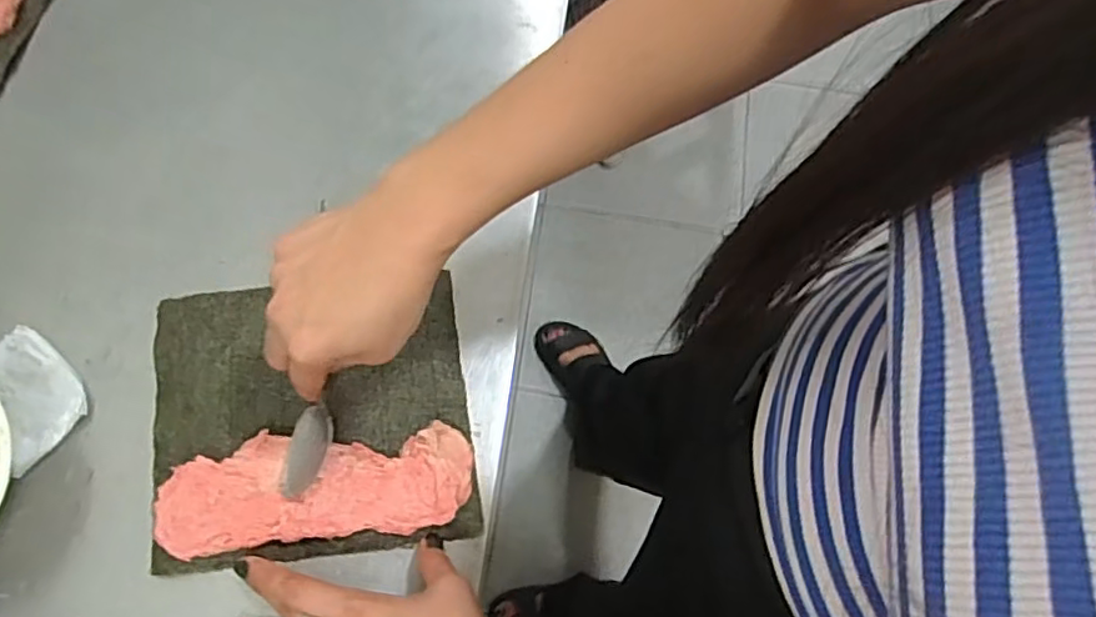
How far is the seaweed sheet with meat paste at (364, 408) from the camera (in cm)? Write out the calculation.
Opposite edges: (153, 424), (470, 424)
Actual size ≈ 19.7 cm
Size in pixels = 470 - 153 = 317 px
Focal length ≈ 720 px
Distance = focal length * actual size / size in pixels = 720 * 19.7 / 317 = 44.7 cm
